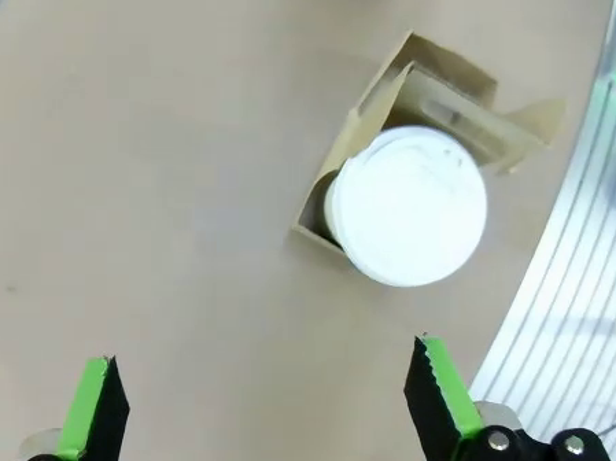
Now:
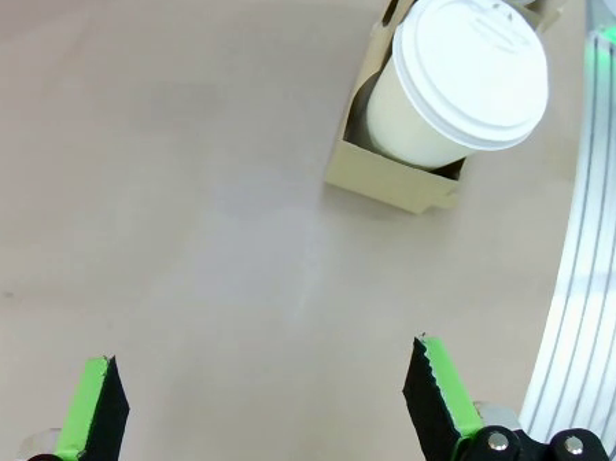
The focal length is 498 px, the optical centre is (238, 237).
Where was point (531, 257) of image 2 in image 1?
[470, 318]
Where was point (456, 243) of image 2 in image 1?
[401, 298]
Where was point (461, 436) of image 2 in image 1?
on the gripper
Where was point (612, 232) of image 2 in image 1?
[578, 280]
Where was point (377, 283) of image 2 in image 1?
[324, 323]
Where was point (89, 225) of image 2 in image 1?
[85, 239]
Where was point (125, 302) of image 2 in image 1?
[110, 309]
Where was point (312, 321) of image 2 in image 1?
[262, 347]
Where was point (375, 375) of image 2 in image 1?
[309, 397]
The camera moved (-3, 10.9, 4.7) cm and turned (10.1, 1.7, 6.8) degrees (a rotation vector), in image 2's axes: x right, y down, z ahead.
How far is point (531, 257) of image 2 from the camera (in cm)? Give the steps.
Same point in image 1: (470, 318)
Lens distortion: too large to triangulate
Depth ~ 37.5 cm
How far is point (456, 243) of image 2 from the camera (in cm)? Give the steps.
Same point in image 1: (401, 298)
Lens distortion: too large to triangulate
Depth ~ 38.0 cm
